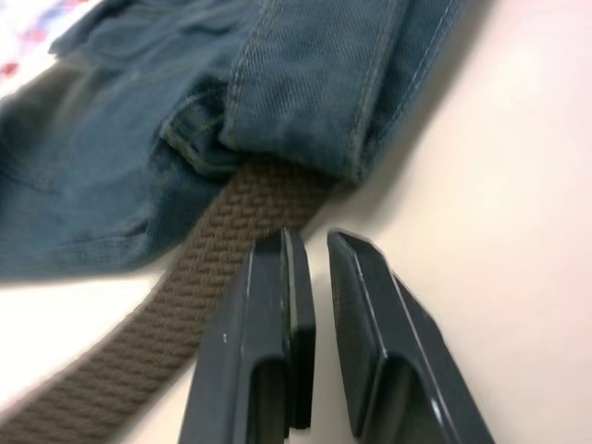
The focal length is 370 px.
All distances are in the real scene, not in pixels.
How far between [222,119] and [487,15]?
96 millimetres

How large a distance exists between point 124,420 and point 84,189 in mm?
137

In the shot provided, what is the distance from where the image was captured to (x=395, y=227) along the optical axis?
0.102 m

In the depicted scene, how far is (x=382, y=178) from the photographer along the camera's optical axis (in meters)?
0.109

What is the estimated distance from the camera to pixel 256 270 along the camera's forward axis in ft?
0.231

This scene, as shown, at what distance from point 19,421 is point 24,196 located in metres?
0.169

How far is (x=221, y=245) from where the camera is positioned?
108mm

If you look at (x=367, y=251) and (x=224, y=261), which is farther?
(x=224, y=261)

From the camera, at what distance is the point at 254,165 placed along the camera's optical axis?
0.360ft

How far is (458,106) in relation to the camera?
0.358 ft

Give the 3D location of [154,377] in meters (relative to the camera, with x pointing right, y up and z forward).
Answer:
(-0.041, -0.047, 0.108)

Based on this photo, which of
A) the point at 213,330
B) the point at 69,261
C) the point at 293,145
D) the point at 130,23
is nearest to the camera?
the point at 213,330

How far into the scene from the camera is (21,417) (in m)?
0.109

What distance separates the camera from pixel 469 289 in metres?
0.086

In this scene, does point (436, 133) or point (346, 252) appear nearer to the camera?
point (346, 252)

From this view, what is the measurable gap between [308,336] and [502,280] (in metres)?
0.052

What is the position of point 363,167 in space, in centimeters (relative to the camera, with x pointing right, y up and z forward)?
(2.2, 1.6, 10.8)

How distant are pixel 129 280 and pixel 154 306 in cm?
4.0

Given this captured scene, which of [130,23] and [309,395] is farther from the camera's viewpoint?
[130,23]

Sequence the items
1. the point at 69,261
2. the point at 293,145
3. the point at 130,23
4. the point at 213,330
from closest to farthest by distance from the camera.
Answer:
the point at 213,330 < the point at 293,145 < the point at 69,261 < the point at 130,23

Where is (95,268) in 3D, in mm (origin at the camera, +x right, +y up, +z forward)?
(-86, -21, 159)

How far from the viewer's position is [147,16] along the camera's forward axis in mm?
297
